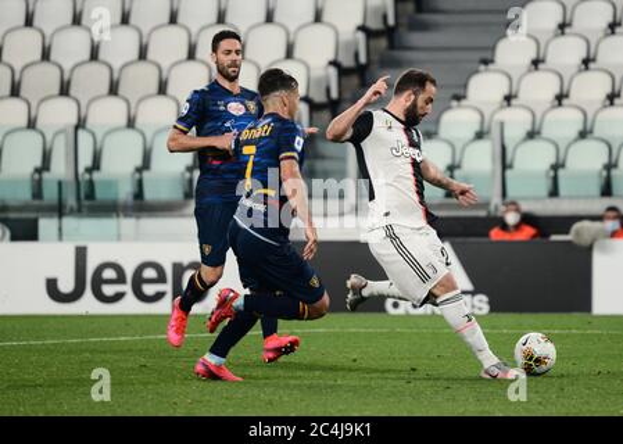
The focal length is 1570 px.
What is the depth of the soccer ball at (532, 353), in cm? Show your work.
Edge pixels: (535, 331), (535, 375)
Real size ≈ 26.8 cm
Apparent size = 375 − 331 = 44 px
Distance from the camera = focal length × real size ÷ apparent size = 1570 × 26.8 ÷ 44 = 956.3 cm
